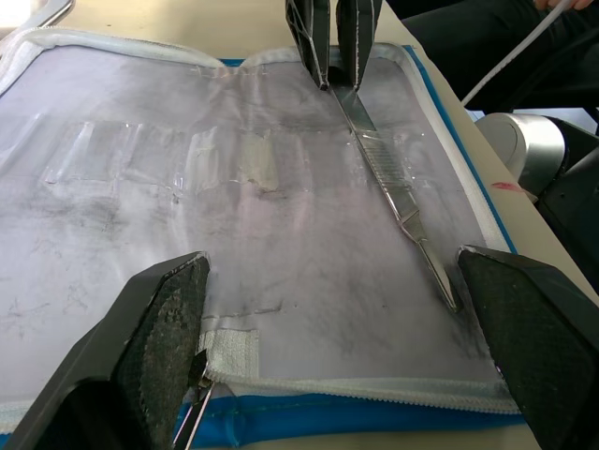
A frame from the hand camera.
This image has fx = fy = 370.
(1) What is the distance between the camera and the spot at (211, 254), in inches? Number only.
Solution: 4.1
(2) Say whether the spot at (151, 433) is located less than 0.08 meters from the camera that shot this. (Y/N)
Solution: Y
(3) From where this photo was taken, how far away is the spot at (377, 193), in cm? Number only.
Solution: 11.7
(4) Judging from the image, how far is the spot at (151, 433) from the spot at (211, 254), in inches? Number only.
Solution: 1.9
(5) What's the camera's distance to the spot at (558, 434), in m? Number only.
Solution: 0.063
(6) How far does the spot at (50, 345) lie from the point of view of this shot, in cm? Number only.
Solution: 8.4
